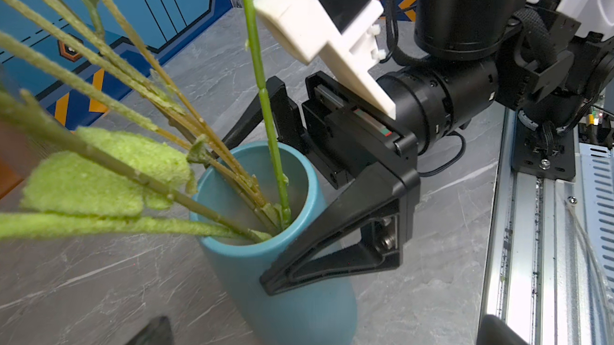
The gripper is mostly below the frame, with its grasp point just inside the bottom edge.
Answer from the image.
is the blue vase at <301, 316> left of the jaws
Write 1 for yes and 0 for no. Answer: 1
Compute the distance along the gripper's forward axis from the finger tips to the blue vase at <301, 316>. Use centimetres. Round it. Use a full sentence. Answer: The remaining forward travel before the fingers are even with the blue vase at <301, 316> is 8cm.
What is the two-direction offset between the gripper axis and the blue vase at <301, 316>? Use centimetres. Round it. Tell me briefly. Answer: The gripper should go 1cm left and 10cm down.
